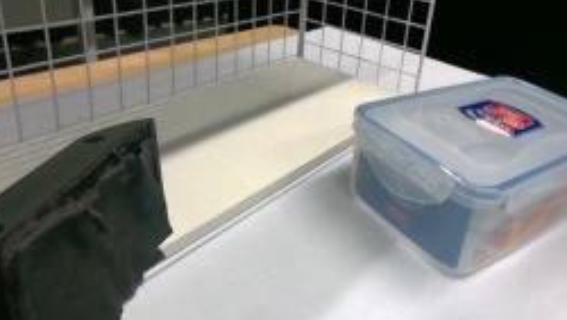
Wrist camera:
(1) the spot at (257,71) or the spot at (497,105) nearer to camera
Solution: The spot at (497,105).
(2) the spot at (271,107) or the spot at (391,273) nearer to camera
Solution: The spot at (391,273).
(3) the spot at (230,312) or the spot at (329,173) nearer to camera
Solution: The spot at (230,312).
